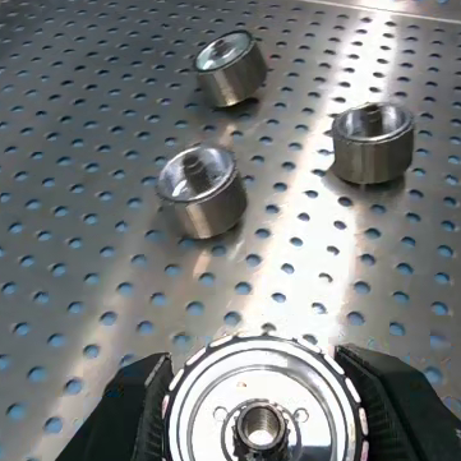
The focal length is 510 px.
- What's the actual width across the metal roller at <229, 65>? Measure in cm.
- 3.9 cm
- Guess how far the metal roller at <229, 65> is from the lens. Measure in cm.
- 27.9 cm
